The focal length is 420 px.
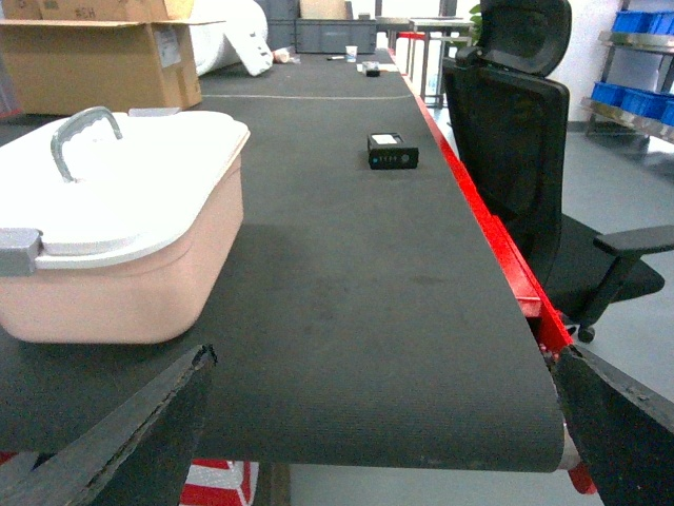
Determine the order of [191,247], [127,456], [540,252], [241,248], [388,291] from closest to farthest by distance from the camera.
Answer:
[127,456] < [191,247] < [388,291] < [241,248] < [540,252]

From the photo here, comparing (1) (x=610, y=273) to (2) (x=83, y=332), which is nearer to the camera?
(2) (x=83, y=332)

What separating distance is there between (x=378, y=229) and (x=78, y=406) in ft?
1.401

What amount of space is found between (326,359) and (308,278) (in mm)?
138

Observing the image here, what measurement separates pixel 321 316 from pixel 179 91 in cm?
111.7

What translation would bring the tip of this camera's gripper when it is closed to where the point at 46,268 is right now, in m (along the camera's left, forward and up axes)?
(0.216, 0.192, 0.018)

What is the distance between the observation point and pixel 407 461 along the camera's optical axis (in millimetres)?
354

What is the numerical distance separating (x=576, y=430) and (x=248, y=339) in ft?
1.204

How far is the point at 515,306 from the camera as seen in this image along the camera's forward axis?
1.546 feet

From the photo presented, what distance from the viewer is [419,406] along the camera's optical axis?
366 mm

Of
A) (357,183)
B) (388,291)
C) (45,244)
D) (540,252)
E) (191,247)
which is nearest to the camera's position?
(45,244)

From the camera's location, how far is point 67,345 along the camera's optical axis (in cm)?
41.7

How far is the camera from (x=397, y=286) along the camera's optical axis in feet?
1.653

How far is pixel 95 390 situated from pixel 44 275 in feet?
0.363

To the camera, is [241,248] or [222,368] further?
[241,248]

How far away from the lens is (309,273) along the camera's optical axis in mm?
526

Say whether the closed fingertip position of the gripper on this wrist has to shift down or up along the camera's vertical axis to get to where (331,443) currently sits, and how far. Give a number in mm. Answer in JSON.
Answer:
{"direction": "down", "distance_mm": 131}

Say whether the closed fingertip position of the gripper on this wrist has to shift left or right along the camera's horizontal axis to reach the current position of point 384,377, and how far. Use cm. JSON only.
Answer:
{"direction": "right", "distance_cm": 2.9}

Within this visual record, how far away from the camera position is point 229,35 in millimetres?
1841

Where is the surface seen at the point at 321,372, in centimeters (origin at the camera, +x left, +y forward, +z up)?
(2.0, 39.1, -10.4)

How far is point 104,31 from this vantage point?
1.108 metres

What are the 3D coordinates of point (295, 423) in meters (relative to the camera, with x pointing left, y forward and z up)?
(0.041, 0.360, -0.139)

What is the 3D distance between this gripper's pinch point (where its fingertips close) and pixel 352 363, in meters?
0.307

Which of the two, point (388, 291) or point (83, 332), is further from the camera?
point (388, 291)

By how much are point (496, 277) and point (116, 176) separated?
0.429 meters

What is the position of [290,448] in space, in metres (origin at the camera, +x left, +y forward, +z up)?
(0.045, 0.357, -0.159)

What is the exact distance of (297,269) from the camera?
53.6 centimetres
